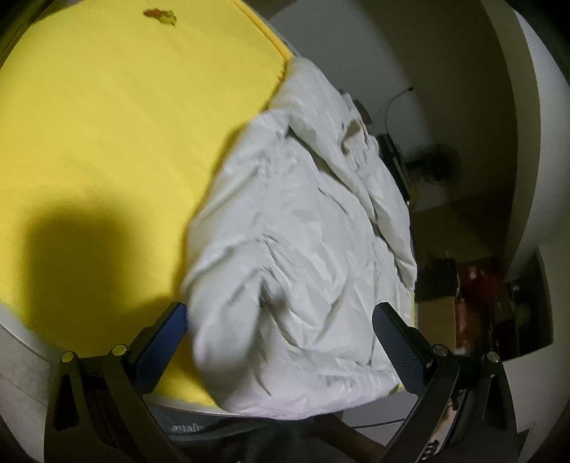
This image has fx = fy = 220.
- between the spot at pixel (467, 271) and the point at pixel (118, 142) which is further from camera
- I'd go with the spot at pixel (467, 271).
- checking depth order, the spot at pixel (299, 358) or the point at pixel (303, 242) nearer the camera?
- The spot at pixel (299, 358), by the look of it.
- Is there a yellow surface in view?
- Yes, there is a yellow surface on the left side.
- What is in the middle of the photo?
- It is a piece of crumpled, light-coloured fabric.
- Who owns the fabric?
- Can't tell from the photo.
